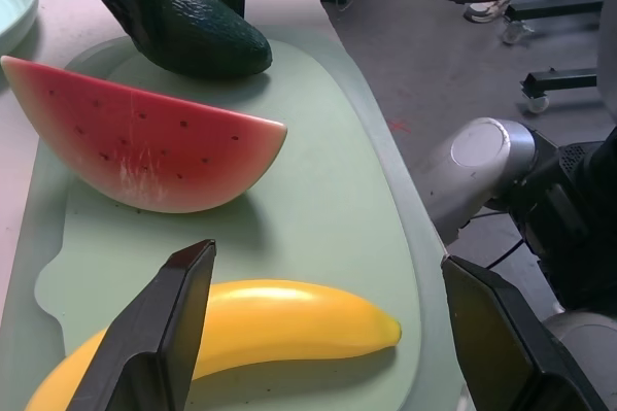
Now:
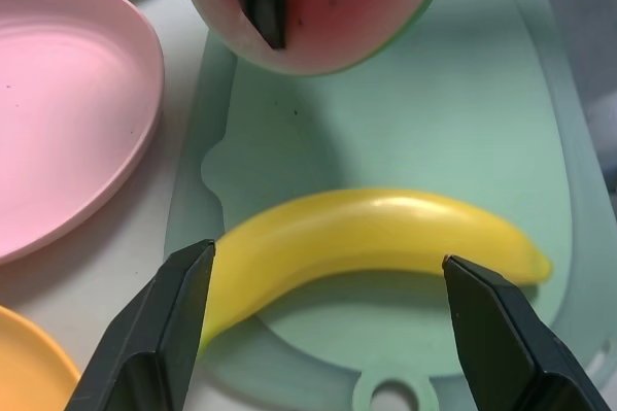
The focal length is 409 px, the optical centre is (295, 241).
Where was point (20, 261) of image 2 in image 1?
out of view
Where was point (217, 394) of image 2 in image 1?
out of view
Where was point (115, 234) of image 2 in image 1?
out of view
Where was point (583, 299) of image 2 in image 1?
[435, 358]
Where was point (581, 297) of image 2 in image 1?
[433, 357]
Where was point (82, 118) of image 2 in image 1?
out of view
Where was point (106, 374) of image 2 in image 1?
on the gripper
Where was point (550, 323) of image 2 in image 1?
[410, 390]
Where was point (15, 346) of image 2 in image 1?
out of view
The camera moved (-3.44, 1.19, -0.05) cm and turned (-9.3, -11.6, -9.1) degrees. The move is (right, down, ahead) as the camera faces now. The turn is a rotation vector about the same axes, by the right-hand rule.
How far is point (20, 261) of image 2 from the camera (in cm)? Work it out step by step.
In image 1: out of view, so can't triangulate
Depth by eye ≈ 20.6 cm
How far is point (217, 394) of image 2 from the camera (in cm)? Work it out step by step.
In image 1: out of view, so can't triangulate
Depth by eye ≈ 17.7 cm
